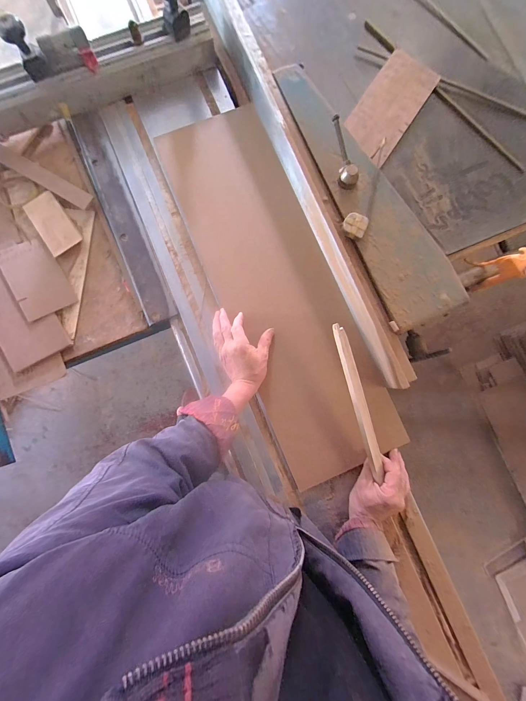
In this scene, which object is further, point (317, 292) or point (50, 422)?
point (50, 422)

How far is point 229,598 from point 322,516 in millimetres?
433

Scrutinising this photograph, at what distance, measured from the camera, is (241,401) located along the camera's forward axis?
465 millimetres

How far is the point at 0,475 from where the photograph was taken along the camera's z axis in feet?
4.297

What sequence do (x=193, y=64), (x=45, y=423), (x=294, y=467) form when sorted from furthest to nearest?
(x=45, y=423) > (x=193, y=64) > (x=294, y=467)

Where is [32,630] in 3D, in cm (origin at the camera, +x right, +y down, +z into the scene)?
(-10.1, 12.3, 11.7)

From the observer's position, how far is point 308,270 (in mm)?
556

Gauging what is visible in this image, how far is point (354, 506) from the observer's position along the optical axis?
1.614 ft

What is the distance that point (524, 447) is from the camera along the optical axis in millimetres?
1345

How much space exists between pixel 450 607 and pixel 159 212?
3.310 ft

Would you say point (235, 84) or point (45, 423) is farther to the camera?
point (45, 423)

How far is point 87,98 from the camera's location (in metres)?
0.563

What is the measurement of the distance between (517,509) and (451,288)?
5.004ft

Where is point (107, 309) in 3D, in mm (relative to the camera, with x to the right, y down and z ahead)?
(-346, -92, 592)

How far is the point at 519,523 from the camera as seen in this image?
4.344 feet

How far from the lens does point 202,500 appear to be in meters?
0.282

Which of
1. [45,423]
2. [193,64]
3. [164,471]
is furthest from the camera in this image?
[45,423]

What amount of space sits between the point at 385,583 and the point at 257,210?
0.706m

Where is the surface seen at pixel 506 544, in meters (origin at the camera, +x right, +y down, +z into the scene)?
(1.216, 0.970, 1.324)

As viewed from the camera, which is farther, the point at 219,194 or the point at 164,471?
the point at 219,194

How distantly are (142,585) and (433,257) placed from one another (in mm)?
633

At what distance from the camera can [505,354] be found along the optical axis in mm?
1387

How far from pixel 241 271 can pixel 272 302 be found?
9.5cm
